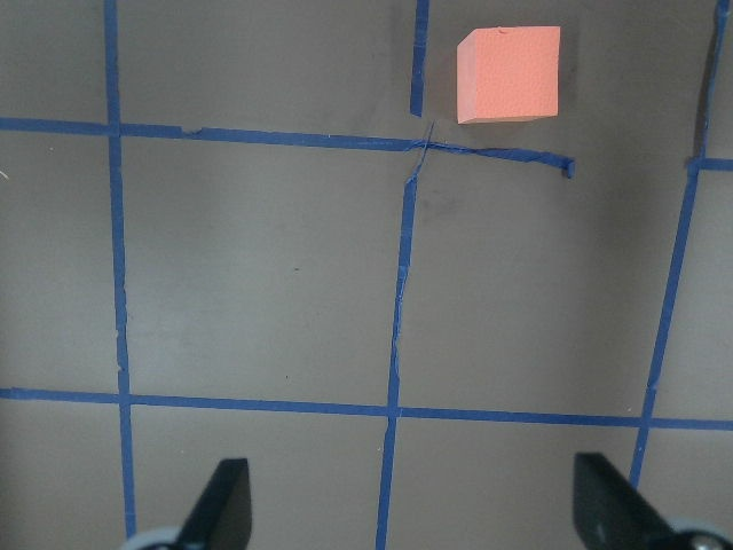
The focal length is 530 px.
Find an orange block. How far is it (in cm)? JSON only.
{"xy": [507, 63], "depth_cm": 36.5}
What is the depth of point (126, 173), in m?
0.439
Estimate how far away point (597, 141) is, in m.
0.437
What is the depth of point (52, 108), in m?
0.426
